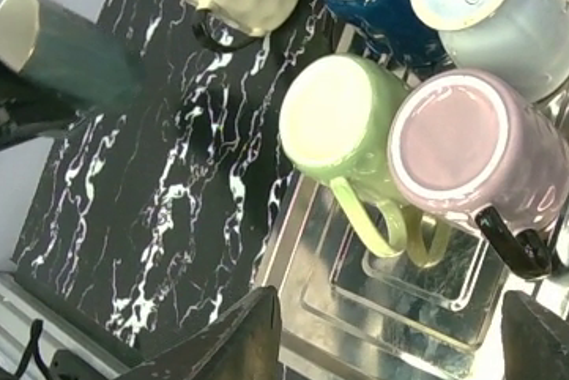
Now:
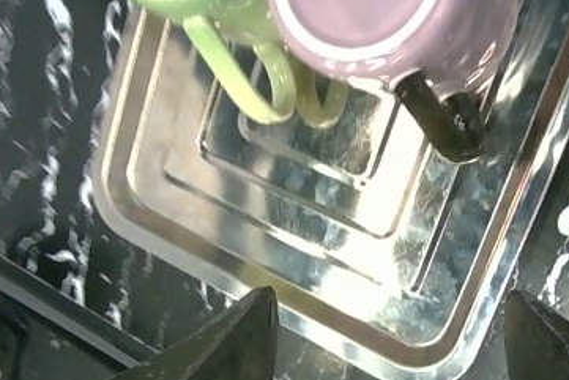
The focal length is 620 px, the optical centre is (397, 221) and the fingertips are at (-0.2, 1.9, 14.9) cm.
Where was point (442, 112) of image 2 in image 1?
[515, 241]
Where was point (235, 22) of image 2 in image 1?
[365, 183]
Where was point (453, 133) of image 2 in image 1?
[524, 257]
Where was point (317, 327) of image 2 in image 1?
out of view
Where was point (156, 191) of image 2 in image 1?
[295, 317]
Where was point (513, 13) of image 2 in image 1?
[568, 172]
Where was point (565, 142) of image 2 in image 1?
out of view
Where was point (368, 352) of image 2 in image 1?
out of view
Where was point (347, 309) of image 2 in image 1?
out of view
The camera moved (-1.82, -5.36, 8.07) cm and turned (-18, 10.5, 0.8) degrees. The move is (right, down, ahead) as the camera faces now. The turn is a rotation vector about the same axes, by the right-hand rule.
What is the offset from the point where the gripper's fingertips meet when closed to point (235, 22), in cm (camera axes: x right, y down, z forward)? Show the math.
In image 1: (365, 183)
Lens distortion: small
Corrected for the turn = (365, 183) rotated by (18, -10.5, -0.8) degrees = (239, -27)
Disparity in y = -27 - 22 = -49 px
Pixels from centre = -27 - 221 = -248 px
Depth = (focal length * move down - pixels from centre * move ahead) / disparity = (620 * (-5.36) - (-248) * 8.07) / (-49) = (-3323.2 - (-2001.36)) / (-49) = -1321.84 / (-49) = 27.0 cm
Right of the camera = (x - centre x) * depth / focal length = (235 - 397) * 27.0 / 620 = -7.1 cm
Down from the camera = (y - centre y) * depth / focal length = (22 - 221) * 27.0 / 620 = -8.7 cm
Offset = (right, down, depth) - fingertips = (-7.1, -8.7, 27.0) - (-0.2, 1.9, 14.9) = (-6.9, -10.6, 12.1) cm
Between the fingers? no
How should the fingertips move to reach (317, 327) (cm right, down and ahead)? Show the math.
In image 1: out of view, so can't triangulate
Estimated depth: about 33.3 cm
Right of the camera = (x - centre x) * depth / focal length = (317 - 397) * 33.3 / 620 = -4.3 cm
Down from the camera = (y - centre y) * depth / focal length = (327 - 221) * 33.3 / 620 = 5.7 cm
Offset = (right, down, depth) - fingertips = (-4.3, 5.7, 33.3) - (-0.2, 1.9, 14.9) = (-4.1, 3.8, 18.4) cm
Between the fingers? no
